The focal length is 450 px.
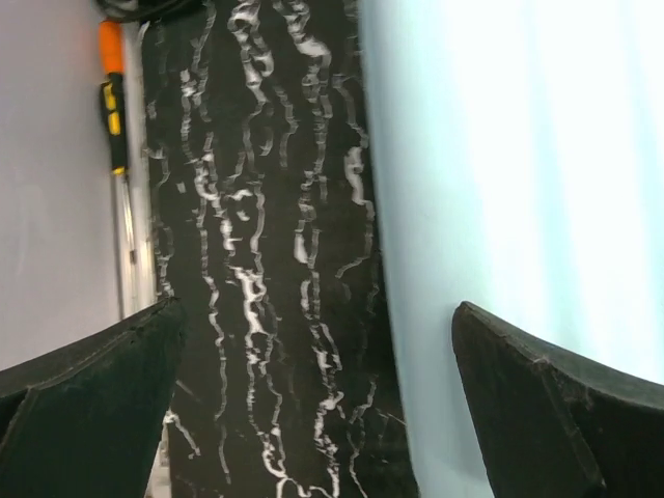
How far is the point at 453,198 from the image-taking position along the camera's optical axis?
156mm

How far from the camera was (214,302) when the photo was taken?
1.381ft

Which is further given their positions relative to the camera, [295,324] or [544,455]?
[295,324]

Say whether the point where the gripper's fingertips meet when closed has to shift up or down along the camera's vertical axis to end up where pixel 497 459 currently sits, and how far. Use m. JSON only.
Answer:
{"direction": "down", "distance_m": 0.033}

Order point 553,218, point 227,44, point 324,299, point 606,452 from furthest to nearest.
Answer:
point 227,44, point 324,299, point 553,218, point 606,452

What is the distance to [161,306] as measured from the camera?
13.1 centimetres

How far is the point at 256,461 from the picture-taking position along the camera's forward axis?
0.407 metres

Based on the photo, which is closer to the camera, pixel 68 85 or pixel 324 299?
pixel 324 299

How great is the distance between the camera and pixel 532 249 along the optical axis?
0.157m

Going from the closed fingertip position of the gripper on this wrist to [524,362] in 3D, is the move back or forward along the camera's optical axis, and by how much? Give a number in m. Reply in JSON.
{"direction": "back", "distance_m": 0.053}

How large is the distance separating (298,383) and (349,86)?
274 millimetres

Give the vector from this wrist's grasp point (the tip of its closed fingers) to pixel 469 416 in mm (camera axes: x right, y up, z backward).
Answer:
(52, -38, -4)

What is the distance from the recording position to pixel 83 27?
0.468 metres

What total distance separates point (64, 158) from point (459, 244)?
0.411 m

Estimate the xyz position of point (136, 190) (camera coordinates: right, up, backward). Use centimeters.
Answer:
(-20.1, 6.0, -45.6)

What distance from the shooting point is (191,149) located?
0.432m

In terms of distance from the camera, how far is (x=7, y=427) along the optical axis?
65 millimetres

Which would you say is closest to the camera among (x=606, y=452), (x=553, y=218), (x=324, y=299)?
(x=606, y=452)

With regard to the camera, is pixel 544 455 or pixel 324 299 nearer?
pixel 544 455

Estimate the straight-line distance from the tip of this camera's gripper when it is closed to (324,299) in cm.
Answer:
25.7

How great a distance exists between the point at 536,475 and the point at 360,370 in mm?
312

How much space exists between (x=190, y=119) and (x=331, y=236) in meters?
0.180

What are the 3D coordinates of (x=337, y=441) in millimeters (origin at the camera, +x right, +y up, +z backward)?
(5, -171, -396)

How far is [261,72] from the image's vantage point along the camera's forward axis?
0.425m

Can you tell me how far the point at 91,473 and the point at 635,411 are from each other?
0.098 m

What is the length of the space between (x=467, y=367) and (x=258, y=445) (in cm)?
32.7

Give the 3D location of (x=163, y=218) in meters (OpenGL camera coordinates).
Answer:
(-0.164, 0.030, -0.433)
